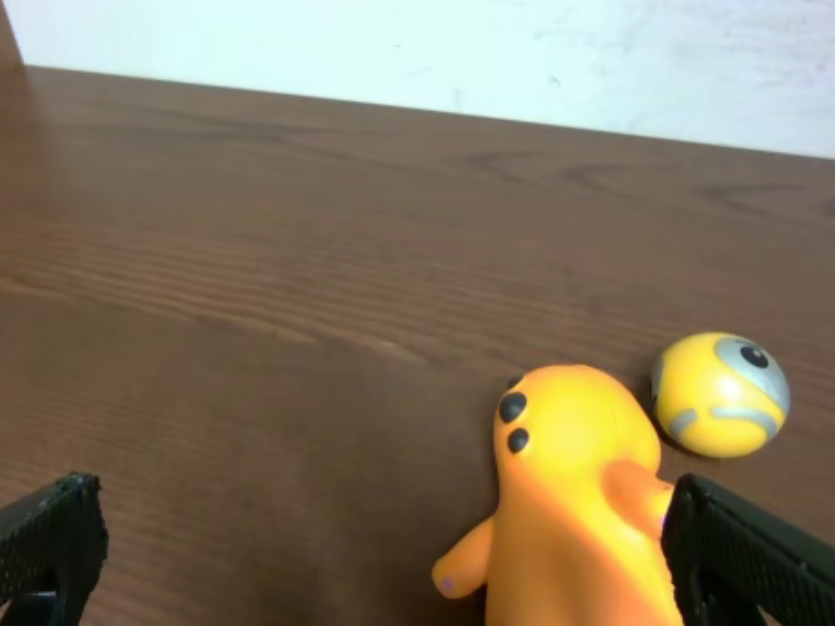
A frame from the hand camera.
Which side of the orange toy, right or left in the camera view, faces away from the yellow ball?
left
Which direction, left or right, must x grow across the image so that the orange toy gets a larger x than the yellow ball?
left
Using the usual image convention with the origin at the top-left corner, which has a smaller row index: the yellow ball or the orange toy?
the yellow ball
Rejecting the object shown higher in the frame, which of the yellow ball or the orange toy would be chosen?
the orange toy
